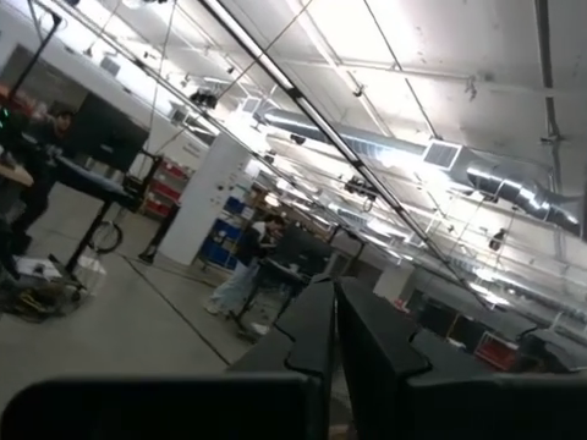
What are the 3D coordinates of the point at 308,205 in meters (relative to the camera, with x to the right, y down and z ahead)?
(0.226, -0.205, 5.837)

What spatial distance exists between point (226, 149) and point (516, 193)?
3744mm

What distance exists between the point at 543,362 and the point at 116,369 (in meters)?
2.471

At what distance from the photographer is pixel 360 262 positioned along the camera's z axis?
5.641m

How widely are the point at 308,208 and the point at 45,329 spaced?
382.6 centimetres

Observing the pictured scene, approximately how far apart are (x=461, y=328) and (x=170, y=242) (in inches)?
163.26

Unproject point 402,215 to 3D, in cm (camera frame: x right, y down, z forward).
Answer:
(149.5, -5.7, 538.5)

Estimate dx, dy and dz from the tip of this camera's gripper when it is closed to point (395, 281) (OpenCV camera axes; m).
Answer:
(1.413, 0.843, 5.384)

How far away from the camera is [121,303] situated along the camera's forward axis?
3.681 metres

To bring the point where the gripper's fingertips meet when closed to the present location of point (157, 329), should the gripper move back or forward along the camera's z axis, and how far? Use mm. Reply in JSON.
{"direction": "forward", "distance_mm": 3410}

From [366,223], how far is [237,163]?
203.7cm

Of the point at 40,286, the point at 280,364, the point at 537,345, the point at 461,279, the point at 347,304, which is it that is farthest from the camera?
the point at 461,279

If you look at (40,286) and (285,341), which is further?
(40,286)

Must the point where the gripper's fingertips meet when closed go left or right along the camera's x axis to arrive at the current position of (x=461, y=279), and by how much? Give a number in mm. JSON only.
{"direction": "right", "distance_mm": 2230}

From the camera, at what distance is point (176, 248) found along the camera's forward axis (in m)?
5.727

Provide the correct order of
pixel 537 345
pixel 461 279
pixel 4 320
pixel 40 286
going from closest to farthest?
pixel 537 345, pixel 4 320, pixel 40 286, pixel 461 279

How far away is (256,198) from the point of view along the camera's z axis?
5.944m

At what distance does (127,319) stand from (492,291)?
436.9 cm

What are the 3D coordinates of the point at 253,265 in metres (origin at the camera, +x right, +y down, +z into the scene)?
(-0.502, 0.582, 5.026)

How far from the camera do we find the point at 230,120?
18.147 ft

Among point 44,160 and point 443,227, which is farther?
point 443,227

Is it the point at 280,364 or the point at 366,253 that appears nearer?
the point at 280,364

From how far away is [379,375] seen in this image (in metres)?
0.068

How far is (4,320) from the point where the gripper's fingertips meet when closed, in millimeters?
3048

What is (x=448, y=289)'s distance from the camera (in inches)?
208.50

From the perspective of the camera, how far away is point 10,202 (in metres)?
2.443

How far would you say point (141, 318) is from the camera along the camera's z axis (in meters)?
3.591
